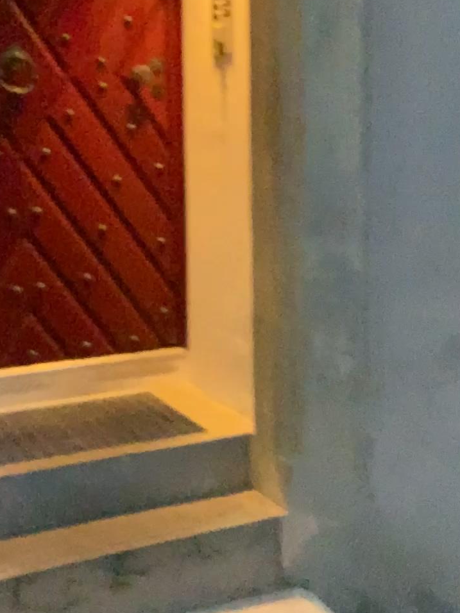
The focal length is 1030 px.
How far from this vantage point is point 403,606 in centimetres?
327

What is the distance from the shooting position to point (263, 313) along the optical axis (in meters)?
2.96

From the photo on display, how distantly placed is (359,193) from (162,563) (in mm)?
1186

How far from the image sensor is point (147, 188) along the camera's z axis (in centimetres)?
361

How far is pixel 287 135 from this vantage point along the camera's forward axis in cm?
287

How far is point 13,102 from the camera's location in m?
3.35

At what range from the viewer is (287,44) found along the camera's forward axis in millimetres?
2827

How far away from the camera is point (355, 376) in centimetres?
308

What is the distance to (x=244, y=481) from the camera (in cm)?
309

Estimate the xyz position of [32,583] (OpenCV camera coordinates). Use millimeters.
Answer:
(-519, 727, 2701)

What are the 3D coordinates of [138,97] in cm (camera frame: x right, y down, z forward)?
(-32, -72, 355)

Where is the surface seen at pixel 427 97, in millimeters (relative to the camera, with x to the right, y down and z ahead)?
(579, -616, 3050)

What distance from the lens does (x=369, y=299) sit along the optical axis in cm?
306
